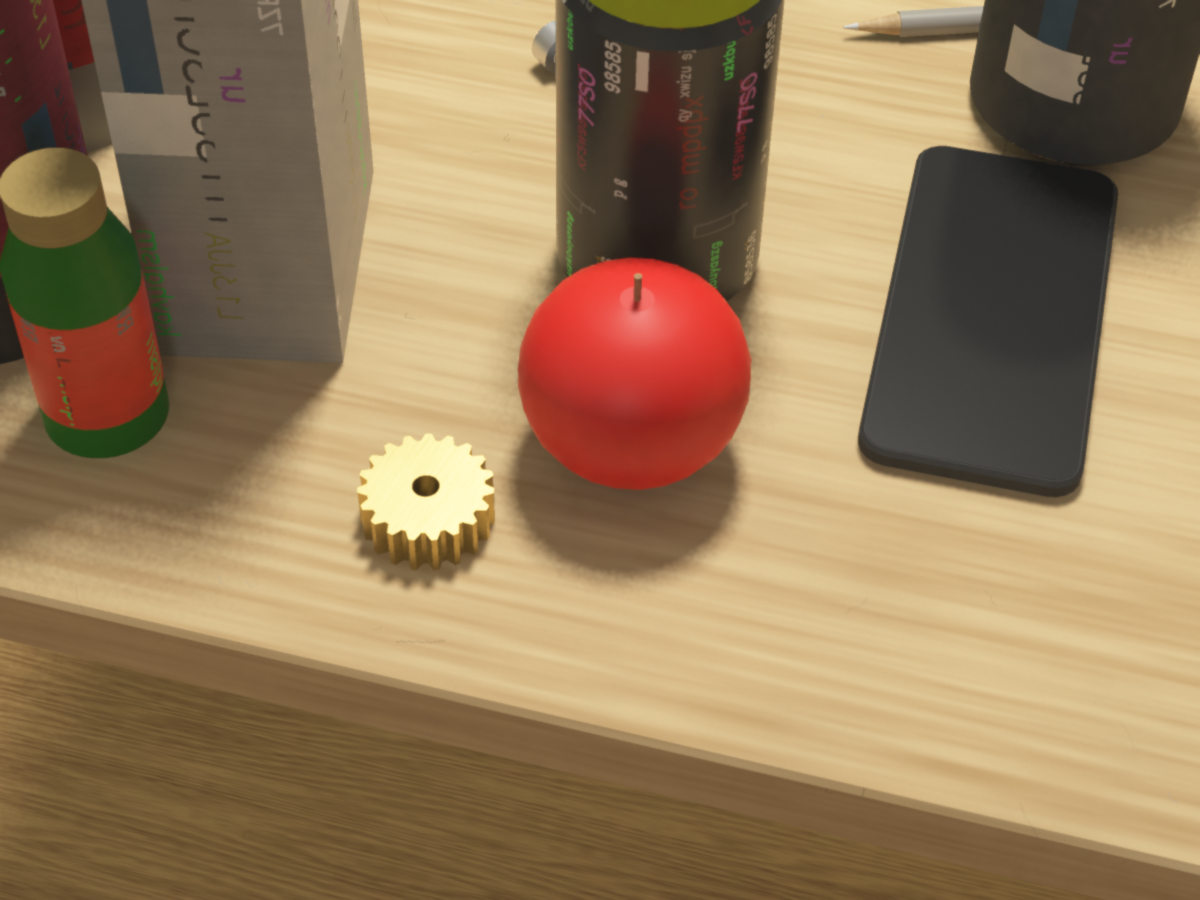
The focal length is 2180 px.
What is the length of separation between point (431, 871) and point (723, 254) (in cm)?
75.5

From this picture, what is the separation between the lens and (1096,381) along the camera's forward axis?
2.462ft

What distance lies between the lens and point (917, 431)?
28.51 inches

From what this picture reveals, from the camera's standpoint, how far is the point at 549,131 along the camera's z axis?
828 mm

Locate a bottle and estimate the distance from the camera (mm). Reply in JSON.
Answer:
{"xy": [80, 307], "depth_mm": 668}

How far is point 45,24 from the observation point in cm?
68.0

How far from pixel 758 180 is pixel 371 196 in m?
0.15

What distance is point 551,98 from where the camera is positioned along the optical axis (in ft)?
2.75

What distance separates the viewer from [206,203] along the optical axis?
2.276 feet

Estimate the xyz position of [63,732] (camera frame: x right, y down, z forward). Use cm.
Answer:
(-36.1, 19.0, 146.4)

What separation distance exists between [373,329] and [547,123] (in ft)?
0.40

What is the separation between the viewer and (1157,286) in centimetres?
78.0

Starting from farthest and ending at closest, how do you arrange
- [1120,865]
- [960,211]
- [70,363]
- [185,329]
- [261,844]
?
1. [261,844]
2. [960,211]
3. [185,329]
4. [70,363]
5. [1120,865]

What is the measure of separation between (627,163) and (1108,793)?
0.25 metres

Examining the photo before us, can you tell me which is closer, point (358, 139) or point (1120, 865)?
point (1120, 865)

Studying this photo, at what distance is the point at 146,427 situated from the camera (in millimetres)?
722

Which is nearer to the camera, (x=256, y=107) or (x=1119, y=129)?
(x=256, y=107)

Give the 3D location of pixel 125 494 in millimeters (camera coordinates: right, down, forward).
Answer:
(-155, 15, 713)

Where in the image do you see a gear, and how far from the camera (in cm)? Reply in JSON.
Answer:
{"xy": [426, 502], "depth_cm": 69.2}
